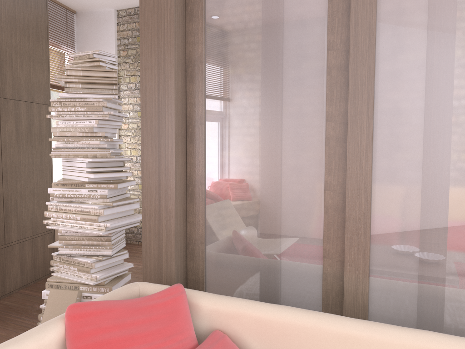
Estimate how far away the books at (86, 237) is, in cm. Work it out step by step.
Edge pixels: (58, 236), (124, 232)
True size ~ 50.5 cm
Apparent size = sqrt((124 - 58)**2 + (236 - 232)**2) = 66 px
Focal length ~ 400 px
Distance from the camera = focal length * true size / apparent size = 400 * 50.5 / 66 = 306.1 cm
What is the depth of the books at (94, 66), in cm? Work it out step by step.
Edge pixels: (66, 66), (117, 67)
True size ~ 38.5 cm
Apparent size = sqrt((117 - 66)**2 + (67 - 66)**2) = 51 px
Distance from the camera = focal length * true size / apparent size = 400 * 38.5 / 51 = 302.0 cm
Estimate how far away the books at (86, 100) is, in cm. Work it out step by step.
Edge pixels: (49, 100), (122, 101)
True size ~ 55.5 cm
Apparent size = sqrt((122 - 49)**2 + (101 - 100)**2) = 73 px
Distance from the camera = focal length * true size / apparent size = 400 * 55.5 / 73 = 304.1 cm
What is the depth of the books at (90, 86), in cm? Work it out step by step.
Edge pixels: (64, 85), (117, 86)
True size ~ 40.8 cm
Apparent size = sqrt((117 - 64)**2 + (86 - 85)**2) = 53 px
Distance from the camera = focal length * true size / apparent size = 400 * 40.8 / 53 = 307.9 cm
